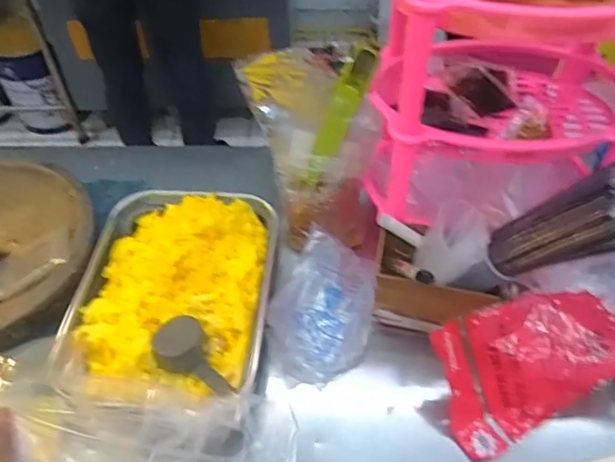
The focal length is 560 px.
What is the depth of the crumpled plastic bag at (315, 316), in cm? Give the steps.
Edges: (358, 255), (288, 378)
True span: about 16.4 cm
Apparent span = sqrt((358 - 288)^2 + (378 - 255)^2) = 142 px
Distance = focal length * true span / apparent span = 560 * 16.4 / 142 = 64.7 cm
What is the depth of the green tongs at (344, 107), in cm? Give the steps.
Edges: (370, 46), (305, 184)
True span: about 17.4 cm
Apparent span = sqrt((370 - 305)^2 + (184 - 46)^2) = 153 px
Distance = focal length * true span / apparent span = 560 * 17.4 / 153 = 63.7 cm
